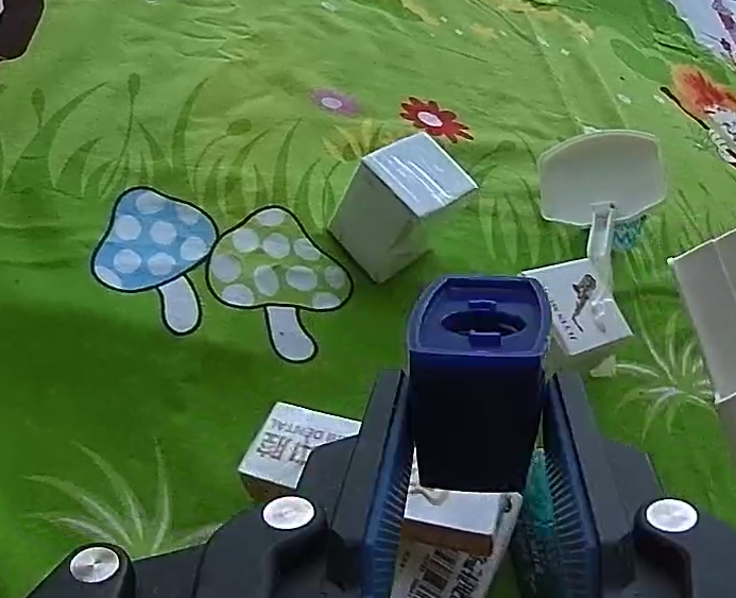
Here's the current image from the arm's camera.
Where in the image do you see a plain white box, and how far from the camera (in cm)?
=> (400,205), 24.1 centimeters
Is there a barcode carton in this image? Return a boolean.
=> true
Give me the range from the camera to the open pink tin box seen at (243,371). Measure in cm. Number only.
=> not in view
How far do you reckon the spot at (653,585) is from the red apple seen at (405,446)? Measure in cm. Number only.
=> no red apple visible
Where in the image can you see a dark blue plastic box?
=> (475,379)
